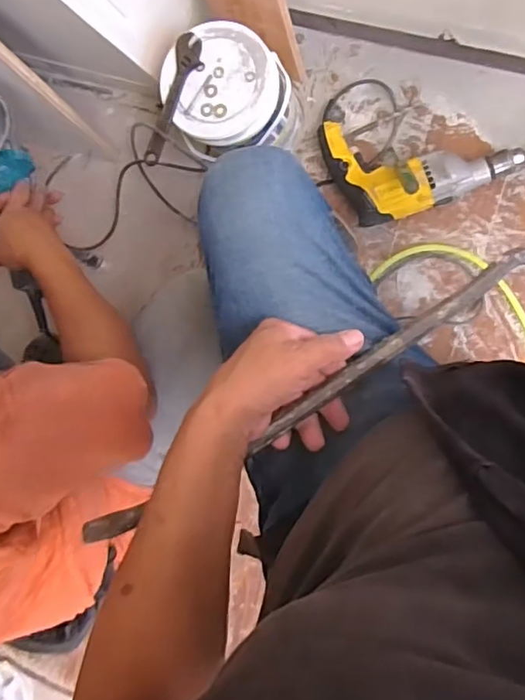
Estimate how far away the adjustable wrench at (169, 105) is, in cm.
84.3
